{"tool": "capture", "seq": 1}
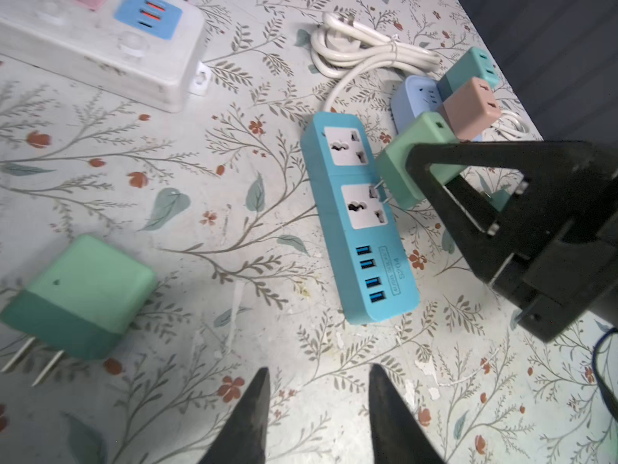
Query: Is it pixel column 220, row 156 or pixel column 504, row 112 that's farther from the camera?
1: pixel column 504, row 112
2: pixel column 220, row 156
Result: 1
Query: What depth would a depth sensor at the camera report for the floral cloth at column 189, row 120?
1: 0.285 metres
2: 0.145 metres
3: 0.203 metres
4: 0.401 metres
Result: 3
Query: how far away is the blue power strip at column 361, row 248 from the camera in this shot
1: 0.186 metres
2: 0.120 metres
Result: 1
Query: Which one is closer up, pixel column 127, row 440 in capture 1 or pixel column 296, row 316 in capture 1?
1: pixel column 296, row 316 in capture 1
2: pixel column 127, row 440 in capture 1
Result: 2
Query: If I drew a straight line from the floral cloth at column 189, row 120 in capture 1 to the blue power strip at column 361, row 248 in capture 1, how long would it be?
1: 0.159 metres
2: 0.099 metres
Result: 1
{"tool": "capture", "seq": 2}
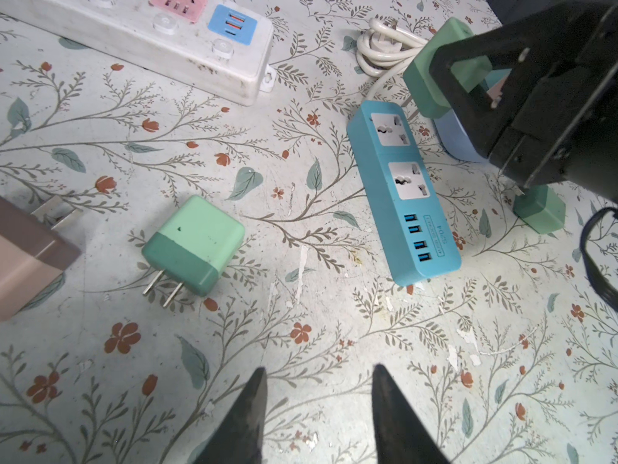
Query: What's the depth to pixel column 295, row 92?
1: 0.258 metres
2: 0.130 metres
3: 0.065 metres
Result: 1
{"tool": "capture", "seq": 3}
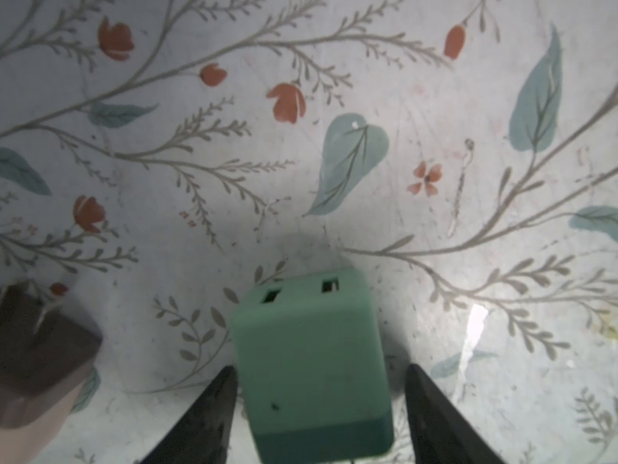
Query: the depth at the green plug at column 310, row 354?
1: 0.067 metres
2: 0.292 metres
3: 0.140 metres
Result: 1
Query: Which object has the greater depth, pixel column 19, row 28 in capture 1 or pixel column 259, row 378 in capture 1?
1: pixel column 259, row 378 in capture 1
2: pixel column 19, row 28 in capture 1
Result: 2
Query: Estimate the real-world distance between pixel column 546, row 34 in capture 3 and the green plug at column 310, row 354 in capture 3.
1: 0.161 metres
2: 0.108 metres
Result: 2
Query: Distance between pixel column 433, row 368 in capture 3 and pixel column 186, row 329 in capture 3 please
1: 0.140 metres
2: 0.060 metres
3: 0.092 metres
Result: 3
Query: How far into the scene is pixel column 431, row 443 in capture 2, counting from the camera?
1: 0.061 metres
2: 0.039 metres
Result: 1
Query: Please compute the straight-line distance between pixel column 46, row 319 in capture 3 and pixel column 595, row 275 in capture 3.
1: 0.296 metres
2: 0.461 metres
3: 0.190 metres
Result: 3
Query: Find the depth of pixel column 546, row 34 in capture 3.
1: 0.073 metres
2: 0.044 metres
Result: 1
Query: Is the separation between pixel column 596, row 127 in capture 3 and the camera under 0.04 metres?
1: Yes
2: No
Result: 2
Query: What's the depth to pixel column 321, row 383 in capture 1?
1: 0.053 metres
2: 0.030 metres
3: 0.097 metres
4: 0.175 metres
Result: 4
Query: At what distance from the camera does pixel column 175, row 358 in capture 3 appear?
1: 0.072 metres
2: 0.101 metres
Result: 2
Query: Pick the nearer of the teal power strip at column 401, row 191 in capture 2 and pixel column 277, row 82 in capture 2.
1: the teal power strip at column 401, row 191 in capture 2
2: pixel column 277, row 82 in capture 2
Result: 1
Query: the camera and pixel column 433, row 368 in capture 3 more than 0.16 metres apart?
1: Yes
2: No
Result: 2
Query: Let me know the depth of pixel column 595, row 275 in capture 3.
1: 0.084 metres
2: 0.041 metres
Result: 1
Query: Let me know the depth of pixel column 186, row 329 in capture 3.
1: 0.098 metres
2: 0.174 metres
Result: 1
